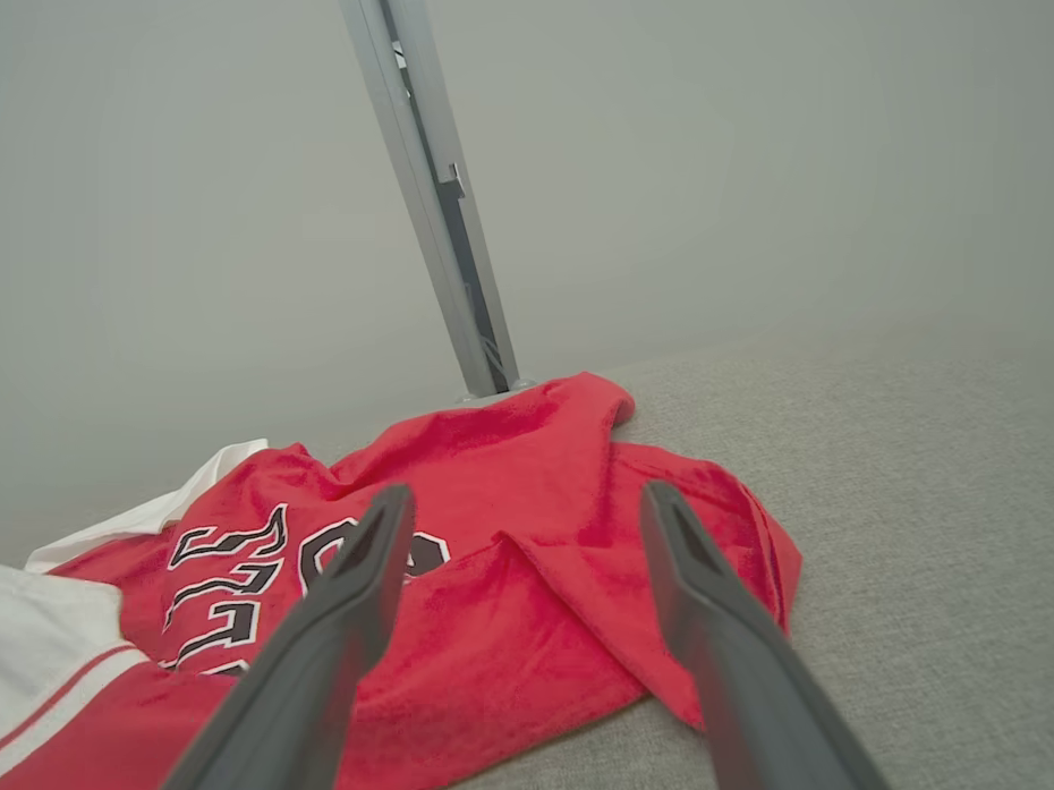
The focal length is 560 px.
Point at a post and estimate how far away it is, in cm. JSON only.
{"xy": [436, 201], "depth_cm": 60.7}
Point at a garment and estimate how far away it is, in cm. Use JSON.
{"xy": [498, 642], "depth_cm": 18.3}
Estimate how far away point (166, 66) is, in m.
0.525
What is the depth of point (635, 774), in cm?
15.6
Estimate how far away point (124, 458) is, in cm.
72.7
